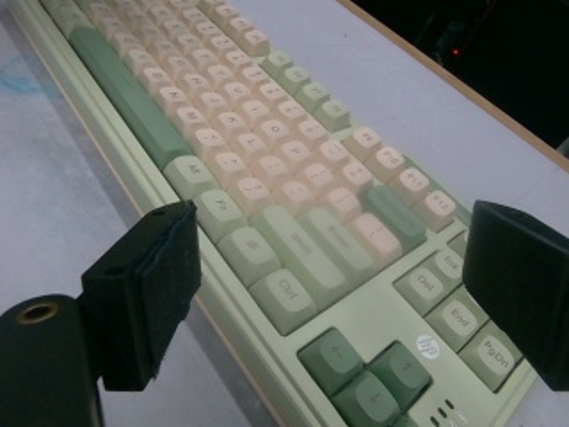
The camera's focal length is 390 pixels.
Between the spot at (226, 370) and the spot at (568, 333), the object deeper in the scene is the spot at (226, 370).
The camera sees the spot at (155, 262) at a depth of 7.3 cm.
The camera is separated from the spot at (413, 349) by 15.0 cm.
